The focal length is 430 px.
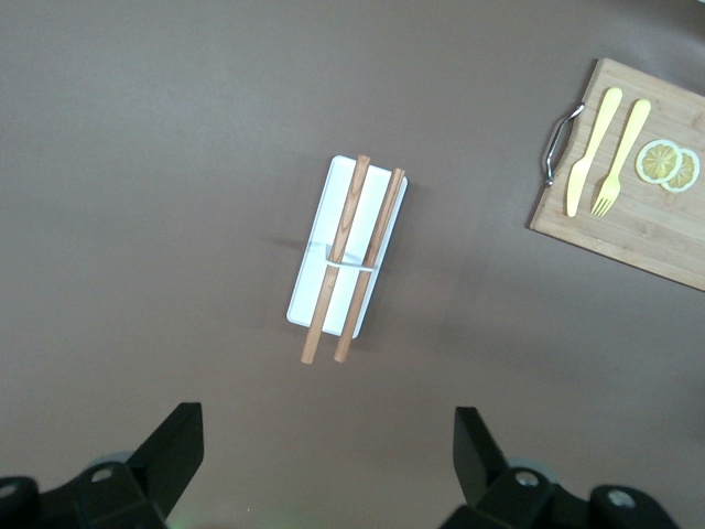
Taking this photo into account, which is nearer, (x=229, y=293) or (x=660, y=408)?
(x=229, y=293)

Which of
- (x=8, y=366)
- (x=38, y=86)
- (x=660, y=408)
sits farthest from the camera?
(x=660, y=408)

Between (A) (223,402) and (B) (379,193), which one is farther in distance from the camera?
(A) (223,402)

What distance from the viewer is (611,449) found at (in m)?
0.681

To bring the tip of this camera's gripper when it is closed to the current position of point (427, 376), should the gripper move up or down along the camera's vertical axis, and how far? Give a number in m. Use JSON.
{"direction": "down", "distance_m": 0.099}

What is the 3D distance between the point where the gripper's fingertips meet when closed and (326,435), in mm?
527

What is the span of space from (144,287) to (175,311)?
54 millimetres

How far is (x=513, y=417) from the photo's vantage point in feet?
2.172

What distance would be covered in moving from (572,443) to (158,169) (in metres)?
0.743

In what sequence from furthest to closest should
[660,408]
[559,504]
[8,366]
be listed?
[660,408] → [8,366] → [559,504]

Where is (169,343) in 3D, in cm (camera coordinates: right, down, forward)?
(-26.9, 10.7, 61.2)

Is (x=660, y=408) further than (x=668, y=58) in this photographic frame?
Yes

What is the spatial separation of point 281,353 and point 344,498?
0.264m

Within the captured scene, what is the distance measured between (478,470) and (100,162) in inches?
24.02

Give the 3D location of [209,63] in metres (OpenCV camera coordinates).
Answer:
(-0.188, -0.264, 0.544)

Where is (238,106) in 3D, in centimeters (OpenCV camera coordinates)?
(-15.4, -21.3, 55.6)

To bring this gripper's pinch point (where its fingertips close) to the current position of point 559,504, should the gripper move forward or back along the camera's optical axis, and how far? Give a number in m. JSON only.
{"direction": "back", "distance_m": 0.064}

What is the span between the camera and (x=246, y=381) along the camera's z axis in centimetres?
63.0

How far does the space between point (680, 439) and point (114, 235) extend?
91.8 centimetres

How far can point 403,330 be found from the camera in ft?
2.054

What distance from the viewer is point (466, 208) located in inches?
23.47

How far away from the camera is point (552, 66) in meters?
0.566

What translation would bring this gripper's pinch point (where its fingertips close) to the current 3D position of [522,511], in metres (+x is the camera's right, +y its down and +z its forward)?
(0.047, -0.010, -0.072)

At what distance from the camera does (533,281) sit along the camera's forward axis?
62.1 centimetres

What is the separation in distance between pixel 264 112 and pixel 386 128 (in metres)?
0.161

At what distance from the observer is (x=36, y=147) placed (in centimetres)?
55.2

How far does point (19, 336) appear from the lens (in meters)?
0.599
